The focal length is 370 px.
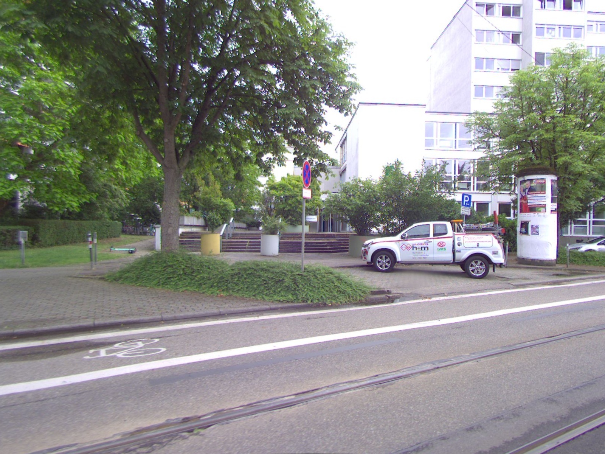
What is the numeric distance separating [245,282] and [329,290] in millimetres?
1900

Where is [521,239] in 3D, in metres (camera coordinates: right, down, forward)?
(9.88, 0.53, 16.46)

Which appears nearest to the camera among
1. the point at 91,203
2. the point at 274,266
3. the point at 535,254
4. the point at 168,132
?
the point at 274,266

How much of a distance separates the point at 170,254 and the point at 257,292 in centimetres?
285

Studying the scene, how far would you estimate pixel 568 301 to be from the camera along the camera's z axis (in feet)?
26.1

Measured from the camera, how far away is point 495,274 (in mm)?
12656

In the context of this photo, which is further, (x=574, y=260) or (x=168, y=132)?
(x=574, y=260)

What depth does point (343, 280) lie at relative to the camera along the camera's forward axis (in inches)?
341

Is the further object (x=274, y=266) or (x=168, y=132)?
(x=168, y=132)

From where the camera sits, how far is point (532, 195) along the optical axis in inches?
637

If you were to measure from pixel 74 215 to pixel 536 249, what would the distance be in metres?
24.5

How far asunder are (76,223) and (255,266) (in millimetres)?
16963

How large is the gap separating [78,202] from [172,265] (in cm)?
1594

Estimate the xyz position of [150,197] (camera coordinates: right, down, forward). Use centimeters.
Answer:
(-1339, -253, 3339)

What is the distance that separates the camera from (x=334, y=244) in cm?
2133

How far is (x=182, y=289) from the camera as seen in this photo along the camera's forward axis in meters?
8.37

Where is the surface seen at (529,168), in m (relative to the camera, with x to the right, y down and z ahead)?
(10.14, -2.51, 16.29)

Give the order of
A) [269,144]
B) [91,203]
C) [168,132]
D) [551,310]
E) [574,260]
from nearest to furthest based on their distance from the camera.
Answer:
1. [551,310]
2. [168,132]
3. [269,144]
4. [574,260]
5. [91,203]

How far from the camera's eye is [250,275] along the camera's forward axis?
8.65 m

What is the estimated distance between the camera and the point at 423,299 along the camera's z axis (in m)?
8.27

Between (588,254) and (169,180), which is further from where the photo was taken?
(588,254)

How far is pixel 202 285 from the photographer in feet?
28.4

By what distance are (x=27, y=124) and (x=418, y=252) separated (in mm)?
15748
